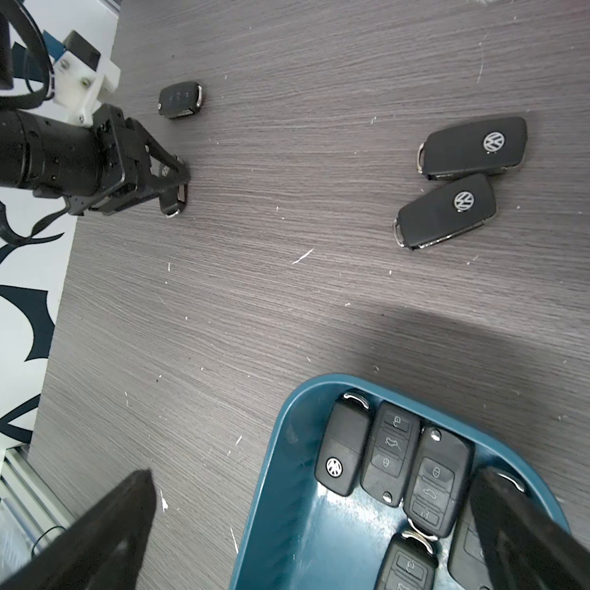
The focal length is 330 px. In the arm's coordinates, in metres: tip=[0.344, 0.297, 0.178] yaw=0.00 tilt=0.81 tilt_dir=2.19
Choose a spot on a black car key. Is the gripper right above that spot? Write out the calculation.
Black car key: at (480, 146)
Going straight down, the gripper lands at: (445, 409)
Gap right in the picture ≈ 0.035 m
Gap up in the picture ≈ 0.166 m
Picture right, in the arm's axes = (cos(yaw), sin(yaw)) = (cos(0.00), sin(0.00)) = (1.000, 0.000)
Picture up, in the arm's axes = (-sin(yaw), cos(yaw)) = (0.000, 1.000)
Move = gap right × picture right + gap up × picture up = 0.035 × (1.000, 0.000) + 0.166 × (0.000, 1.000) = (0.035, 0.166) m
Goal = tip + move = (0.344, 0.297) + (0.035, 0.166) = (0.379, 0.463) m
Distance to move = √(0.035² + 0.166²) = 0.170 m
Lined up (within 0.02 m)? 0.170 ≥ 0.02, so no
